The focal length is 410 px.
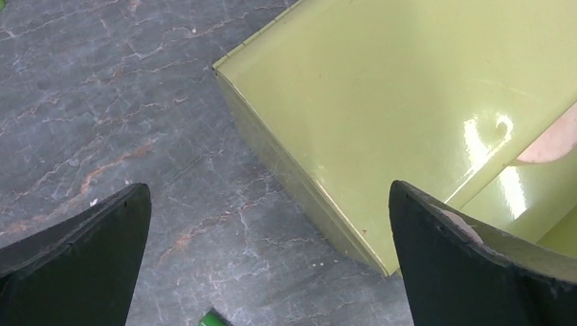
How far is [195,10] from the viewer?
436 millimetres

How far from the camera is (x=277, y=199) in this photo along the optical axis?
1.335ft

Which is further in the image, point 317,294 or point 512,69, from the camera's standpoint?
point 317,294

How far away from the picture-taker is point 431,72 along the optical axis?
230 millimetres

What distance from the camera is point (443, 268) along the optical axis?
10.5 cm

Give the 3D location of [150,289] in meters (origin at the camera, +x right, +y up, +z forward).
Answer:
(-0.130, -0.119, 0.392)

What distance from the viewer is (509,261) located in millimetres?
81

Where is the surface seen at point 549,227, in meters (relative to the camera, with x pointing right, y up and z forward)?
(0.206, -0.050, 0.334)

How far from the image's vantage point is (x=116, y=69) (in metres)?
0.424

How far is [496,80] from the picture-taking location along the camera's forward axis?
23.5 cm

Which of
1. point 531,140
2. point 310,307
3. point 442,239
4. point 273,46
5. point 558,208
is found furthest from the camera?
point 310,307

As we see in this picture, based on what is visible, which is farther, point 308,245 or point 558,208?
point 308,245

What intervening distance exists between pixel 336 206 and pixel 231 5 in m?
0.304

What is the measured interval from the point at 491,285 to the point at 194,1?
430mm

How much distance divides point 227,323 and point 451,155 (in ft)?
0.866

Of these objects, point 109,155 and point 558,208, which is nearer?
point 558,208

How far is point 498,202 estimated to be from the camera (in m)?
0.333

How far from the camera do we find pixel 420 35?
230 millimetres

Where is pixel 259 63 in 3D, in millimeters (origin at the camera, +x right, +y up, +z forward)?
(-15, 53, 218)

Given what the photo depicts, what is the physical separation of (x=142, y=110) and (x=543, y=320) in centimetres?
40.6

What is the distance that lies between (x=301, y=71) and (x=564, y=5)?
0.534 feet

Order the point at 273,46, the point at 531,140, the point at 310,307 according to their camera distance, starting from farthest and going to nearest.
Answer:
the point at 310,307
the point at 531,140
the point at 273,46

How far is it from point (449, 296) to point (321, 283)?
0.998 feet
